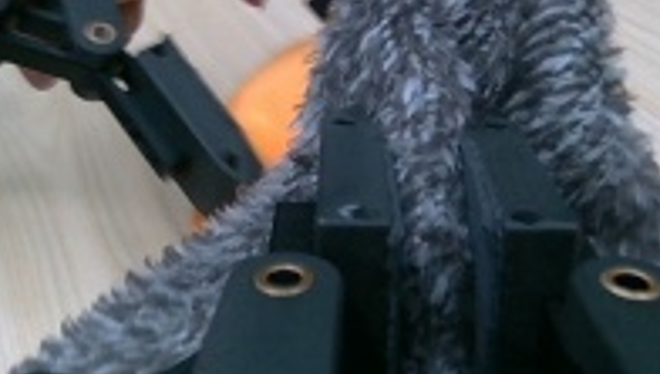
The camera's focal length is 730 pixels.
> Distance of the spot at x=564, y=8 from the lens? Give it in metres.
0.100 metres
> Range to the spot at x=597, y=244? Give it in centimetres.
9.3 centimetres
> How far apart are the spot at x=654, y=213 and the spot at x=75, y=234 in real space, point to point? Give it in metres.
0.259 metres
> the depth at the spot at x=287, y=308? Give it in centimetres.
6.5 centimetres
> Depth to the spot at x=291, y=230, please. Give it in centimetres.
8.5 centimetres
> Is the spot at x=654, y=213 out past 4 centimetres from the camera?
Yes
